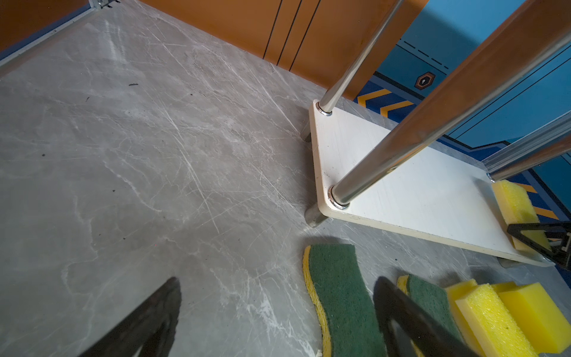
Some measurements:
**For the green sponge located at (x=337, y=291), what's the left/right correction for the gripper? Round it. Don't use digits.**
Three inches right

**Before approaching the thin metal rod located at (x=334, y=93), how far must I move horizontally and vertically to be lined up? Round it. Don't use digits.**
Three inches right / two inches up

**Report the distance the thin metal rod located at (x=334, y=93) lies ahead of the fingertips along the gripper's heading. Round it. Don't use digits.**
Ten inches

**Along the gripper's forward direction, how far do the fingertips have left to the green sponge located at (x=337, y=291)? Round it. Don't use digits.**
Three inches

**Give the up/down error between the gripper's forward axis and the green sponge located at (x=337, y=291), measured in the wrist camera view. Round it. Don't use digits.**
Five inches down

